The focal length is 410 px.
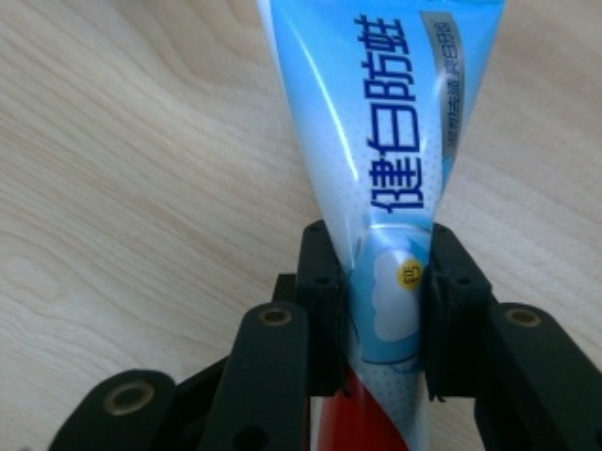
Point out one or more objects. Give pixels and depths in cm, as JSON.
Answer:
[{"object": "bare table", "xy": [81, 170], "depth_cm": 15.5}, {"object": "toothpaste tube", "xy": [382, 149], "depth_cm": 7.7}]

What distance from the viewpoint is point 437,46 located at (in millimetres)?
77

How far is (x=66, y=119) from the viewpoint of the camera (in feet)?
0.509

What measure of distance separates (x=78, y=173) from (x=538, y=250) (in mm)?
168

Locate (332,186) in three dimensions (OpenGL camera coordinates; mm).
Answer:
(6, 8, -80)

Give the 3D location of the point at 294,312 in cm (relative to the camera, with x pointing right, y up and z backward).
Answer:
(-0.1, -1.5, -7.2)

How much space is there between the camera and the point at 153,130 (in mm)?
152

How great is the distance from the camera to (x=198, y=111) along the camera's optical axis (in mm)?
151

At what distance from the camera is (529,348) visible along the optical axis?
60 mm

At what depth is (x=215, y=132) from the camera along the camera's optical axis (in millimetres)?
150

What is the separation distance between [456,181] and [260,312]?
0.098 meters

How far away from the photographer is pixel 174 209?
151 mm

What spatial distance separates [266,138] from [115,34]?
0.218 feet

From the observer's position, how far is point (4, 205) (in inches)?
6.19

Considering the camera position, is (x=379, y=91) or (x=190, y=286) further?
(x=190, y=286)

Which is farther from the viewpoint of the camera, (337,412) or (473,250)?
(473,250)
